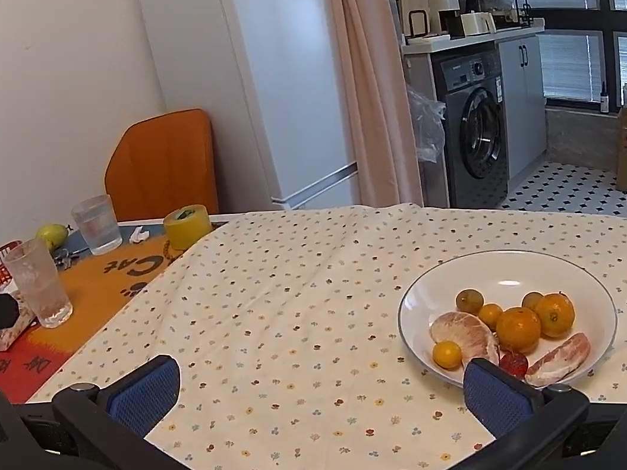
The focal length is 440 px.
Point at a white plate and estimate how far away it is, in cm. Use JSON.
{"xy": [503, 275], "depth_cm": 44.2}
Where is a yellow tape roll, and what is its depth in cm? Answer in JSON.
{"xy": [186, 224], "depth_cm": 71.3}
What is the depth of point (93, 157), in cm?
133.2
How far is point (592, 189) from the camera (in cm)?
216.2
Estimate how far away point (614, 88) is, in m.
2.121
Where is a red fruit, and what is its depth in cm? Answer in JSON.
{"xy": [513, 359], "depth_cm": 33.8}
